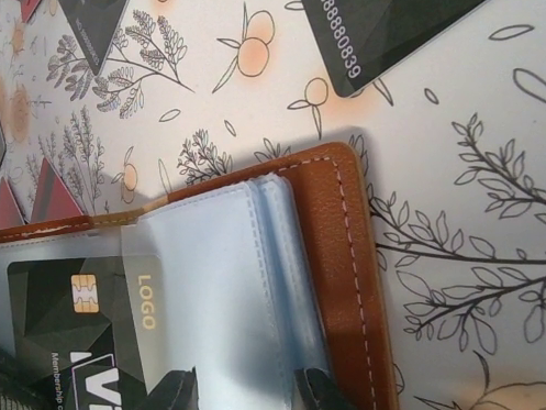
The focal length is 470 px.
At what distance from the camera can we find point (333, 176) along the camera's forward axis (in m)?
0.09

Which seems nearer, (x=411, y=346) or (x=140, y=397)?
(x=411, y=346)

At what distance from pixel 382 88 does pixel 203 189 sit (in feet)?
0.18

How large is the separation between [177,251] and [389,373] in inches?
2.27

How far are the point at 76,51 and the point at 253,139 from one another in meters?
0.11

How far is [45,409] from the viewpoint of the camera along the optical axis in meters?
0.13

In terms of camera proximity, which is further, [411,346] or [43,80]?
[43,80]

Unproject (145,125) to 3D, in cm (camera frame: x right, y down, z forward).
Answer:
(-4.0, -2.5, 14.8)

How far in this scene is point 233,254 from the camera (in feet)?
0.34

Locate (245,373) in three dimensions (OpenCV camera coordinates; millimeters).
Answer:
(-6, 37, 102)

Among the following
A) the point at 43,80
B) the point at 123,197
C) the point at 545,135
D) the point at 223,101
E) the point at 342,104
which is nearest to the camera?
the point at 545,135

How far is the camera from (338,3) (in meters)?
0.10

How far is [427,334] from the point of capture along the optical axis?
0.08m

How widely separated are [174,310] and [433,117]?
0.08m

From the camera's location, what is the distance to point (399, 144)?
87 mm

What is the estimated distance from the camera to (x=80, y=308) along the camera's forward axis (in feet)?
0.44

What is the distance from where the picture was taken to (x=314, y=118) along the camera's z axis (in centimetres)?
10.1

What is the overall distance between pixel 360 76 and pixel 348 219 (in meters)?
0.03

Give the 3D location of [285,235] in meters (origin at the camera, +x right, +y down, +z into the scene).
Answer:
(0.002, 0.006, 0.097)

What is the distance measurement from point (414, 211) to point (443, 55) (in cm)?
2.6

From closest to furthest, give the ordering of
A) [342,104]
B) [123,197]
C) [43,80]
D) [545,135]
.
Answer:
[545,135]
[342,104]
[123,197]
[43,80]

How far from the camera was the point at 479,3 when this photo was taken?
0.08 metres
